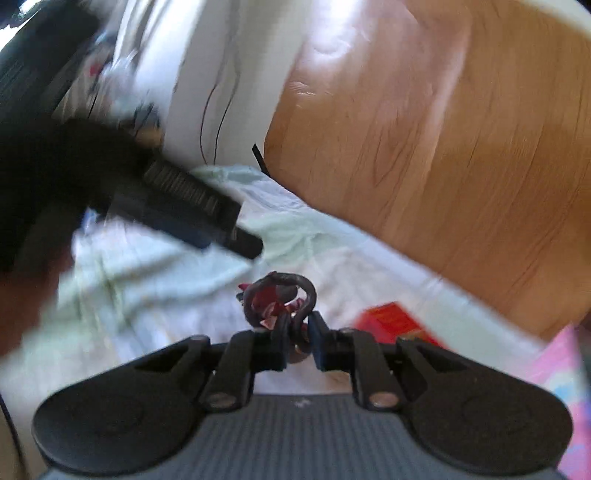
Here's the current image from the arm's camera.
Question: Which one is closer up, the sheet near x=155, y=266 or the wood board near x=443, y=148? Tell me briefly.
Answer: The sheet, by the look of it.

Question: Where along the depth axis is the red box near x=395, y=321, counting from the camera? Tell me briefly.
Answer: Approximately 24 cm.

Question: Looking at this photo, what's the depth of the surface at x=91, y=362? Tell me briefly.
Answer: It's 13 cm away.

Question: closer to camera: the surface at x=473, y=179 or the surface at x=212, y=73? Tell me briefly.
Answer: The surface at x=473, y=179 is nearer the lens.

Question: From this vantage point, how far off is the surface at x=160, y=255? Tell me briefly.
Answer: It's roughly 23 cm from the lens.

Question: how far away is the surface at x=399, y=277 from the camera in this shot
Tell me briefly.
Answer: The surface at x=399, y=277 sits about 37 cm away.

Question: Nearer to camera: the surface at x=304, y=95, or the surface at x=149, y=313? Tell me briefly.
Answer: Should be the surface at x=149, y=313.

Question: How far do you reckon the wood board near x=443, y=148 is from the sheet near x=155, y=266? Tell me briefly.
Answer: Straight line: 41 cm.

